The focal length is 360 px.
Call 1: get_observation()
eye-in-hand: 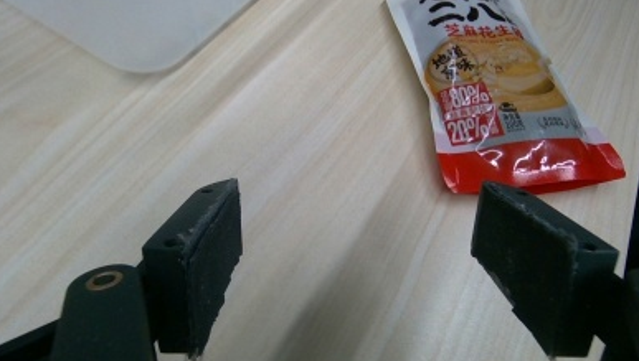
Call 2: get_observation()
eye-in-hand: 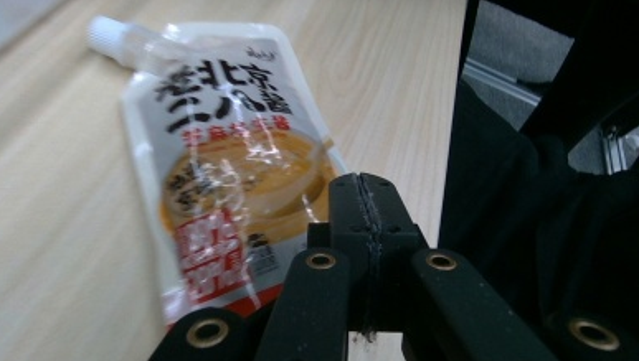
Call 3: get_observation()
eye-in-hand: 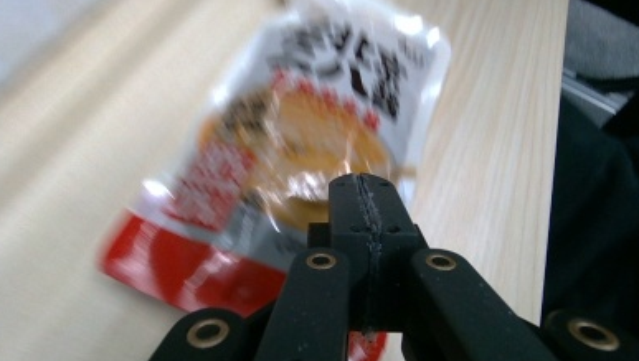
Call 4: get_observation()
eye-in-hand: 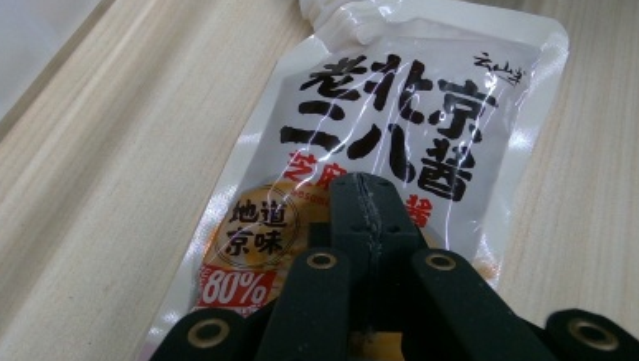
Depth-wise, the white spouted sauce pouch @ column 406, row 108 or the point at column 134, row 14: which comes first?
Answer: the white spouted sauce pouch @ column 406, row 108
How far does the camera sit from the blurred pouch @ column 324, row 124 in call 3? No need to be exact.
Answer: 13 cm
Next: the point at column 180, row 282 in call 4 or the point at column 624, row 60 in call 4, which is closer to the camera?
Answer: the point at column 180, row 282 in call 4
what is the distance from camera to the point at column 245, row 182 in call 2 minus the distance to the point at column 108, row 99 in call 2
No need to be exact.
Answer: -3 cm
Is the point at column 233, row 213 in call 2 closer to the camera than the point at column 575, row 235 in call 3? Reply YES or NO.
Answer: YES
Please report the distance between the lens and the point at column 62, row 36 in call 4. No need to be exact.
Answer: 11 cm
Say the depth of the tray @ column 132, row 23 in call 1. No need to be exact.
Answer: 18 cm
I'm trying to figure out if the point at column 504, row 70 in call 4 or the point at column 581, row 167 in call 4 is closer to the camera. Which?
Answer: the point at column 504, row 70 in call 4
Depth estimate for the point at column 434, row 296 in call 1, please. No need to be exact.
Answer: 14 cm
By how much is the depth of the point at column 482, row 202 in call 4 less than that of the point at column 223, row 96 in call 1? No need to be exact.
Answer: 6 cm
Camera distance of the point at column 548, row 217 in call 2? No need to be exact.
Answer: 24 cm
